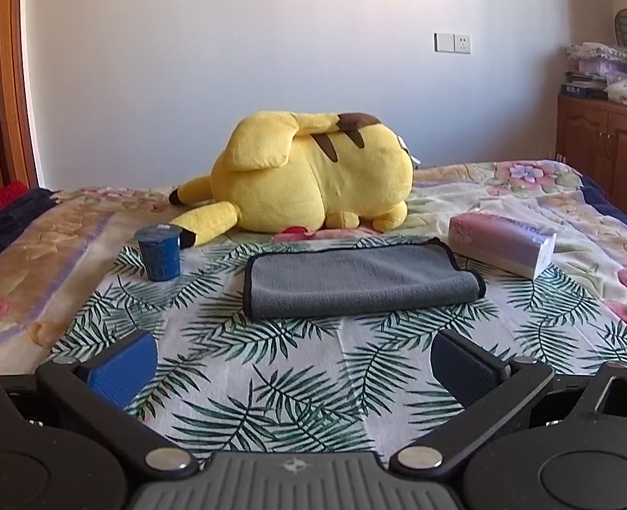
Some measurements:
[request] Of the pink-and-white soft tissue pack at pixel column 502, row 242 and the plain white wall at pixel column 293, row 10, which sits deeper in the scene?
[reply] plain white wall
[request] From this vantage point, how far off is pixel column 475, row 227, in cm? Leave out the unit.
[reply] 58
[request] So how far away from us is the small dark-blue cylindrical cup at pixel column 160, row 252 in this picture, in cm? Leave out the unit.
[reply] 53
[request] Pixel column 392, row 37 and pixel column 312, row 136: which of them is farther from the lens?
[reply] pixel column 392, row 37
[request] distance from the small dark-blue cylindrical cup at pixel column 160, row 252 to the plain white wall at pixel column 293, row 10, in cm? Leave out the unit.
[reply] 135
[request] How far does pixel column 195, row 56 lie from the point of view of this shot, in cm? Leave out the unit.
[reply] 151
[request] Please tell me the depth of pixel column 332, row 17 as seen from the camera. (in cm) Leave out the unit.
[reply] 150
